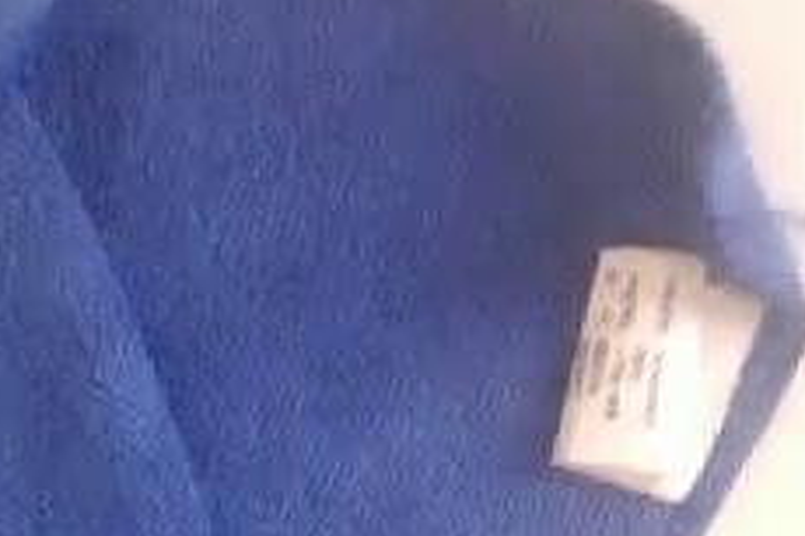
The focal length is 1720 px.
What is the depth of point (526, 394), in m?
0.21
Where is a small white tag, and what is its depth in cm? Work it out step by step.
Pixel: (663, 348)
Opposite edges: (623, 488), (689, 255)
Span in the image = √((689 - 623)² + (488 - 255)²) = 242 px
Actual span ≈ 2.9 cm
Depth = focal length × actual span / span in the image = 1720 × 2.9 / 242 = 20.6 cm
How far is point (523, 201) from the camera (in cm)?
20.7
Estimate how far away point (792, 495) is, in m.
0.21
